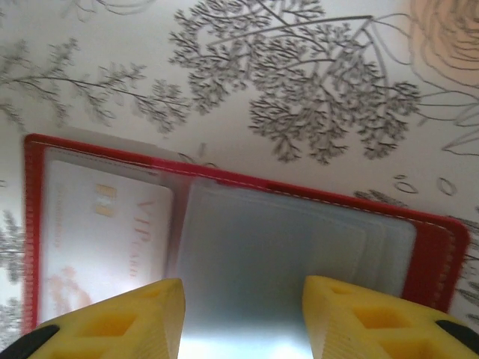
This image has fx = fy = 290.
In this image, the depth of the wallet is roughly 108mm.
In the wrist camera image, the vertical offset of the wallet from the gripper's pointing line is 12mm up.
Laterally, the wallet lies away from the gripper tips by 47mm left.
